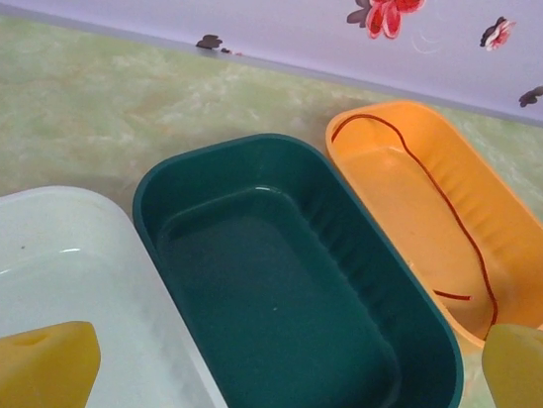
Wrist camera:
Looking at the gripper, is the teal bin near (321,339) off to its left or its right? right
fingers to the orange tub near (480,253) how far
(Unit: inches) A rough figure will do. 14in
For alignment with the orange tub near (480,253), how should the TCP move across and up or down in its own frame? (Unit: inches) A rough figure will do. right by 8in / down by 7in
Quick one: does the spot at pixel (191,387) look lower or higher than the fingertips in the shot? lower
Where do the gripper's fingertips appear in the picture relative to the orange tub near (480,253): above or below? below
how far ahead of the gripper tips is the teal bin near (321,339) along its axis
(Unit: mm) 144mm
